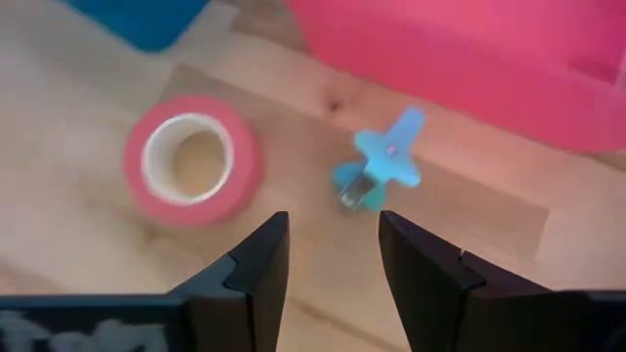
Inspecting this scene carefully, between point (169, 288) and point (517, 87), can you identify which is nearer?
point (517, 87)

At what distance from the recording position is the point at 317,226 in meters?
0.170

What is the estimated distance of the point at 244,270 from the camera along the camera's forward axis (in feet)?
0.220

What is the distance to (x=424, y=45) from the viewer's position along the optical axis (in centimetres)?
12.4

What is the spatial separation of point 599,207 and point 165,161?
22.6 centimetres

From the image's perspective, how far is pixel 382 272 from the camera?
6.55 inches

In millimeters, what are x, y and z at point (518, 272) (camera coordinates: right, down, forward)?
(107, 50, 164)

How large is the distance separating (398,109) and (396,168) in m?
0.060

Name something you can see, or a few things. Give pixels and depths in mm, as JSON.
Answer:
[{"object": "small light-blue staple remover", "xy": [384, 168], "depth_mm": 127}, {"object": "pink tape roll", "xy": [191, 160], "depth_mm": 175}]

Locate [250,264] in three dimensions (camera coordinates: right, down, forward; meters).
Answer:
(-0.014, 0.020, 0.070)

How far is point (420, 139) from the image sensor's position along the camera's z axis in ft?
0.568

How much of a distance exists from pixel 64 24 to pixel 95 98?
2.02 inches

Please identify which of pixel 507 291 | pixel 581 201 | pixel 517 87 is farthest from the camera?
pixel 581 201

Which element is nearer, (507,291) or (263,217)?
(507,291)

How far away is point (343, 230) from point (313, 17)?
0.342 feet

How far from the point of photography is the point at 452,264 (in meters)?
0.071

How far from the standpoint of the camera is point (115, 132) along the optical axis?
0.178 m

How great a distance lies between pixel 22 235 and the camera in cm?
17.3
